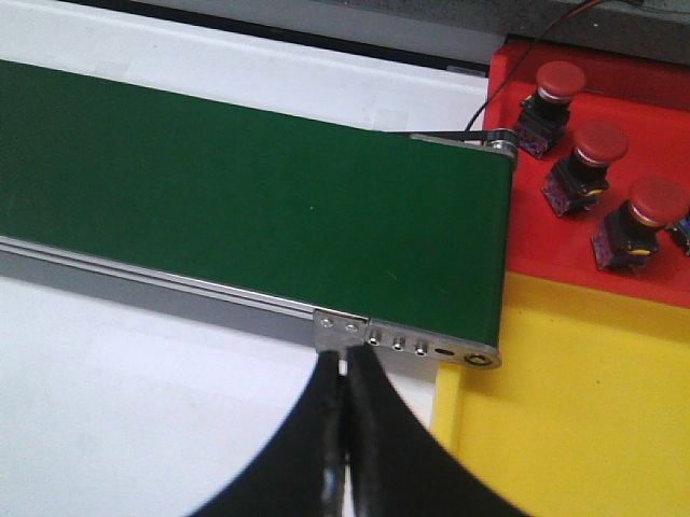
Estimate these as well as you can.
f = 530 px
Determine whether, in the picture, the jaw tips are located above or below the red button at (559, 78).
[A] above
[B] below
B

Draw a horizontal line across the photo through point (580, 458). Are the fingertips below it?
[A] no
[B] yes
A

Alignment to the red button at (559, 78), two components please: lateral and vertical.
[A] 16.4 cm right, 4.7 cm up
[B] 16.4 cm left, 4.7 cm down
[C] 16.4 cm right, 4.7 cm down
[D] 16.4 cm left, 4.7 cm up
A

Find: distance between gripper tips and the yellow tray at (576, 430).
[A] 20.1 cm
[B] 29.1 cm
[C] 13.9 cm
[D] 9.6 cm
B

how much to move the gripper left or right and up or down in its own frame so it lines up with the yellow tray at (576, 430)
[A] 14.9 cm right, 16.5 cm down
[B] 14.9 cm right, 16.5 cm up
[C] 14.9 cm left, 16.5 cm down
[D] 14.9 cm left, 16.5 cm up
A

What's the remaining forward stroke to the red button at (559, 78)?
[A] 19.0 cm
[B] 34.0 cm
B

